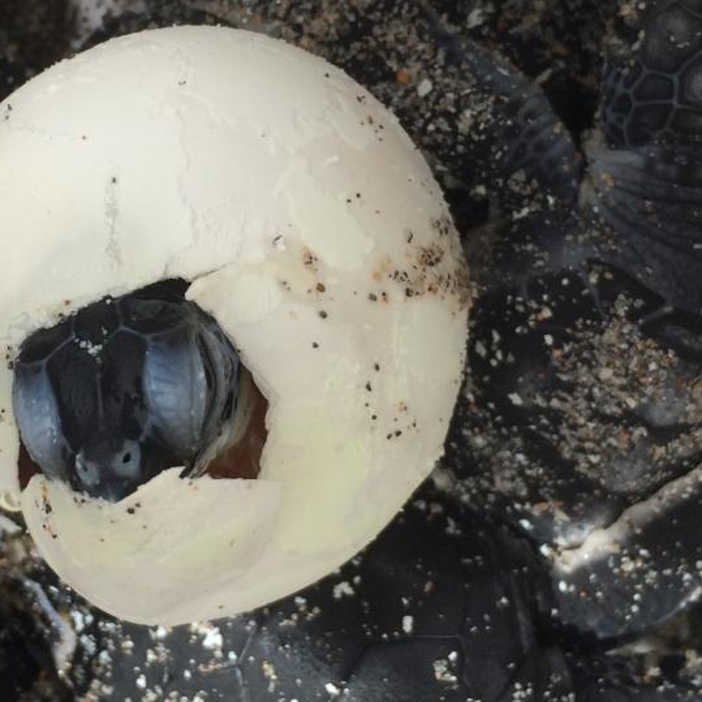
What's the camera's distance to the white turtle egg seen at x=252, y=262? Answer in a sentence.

The range from the camera to the white turtle egg seen at x=252, y=262 is 11.7 centimeters.

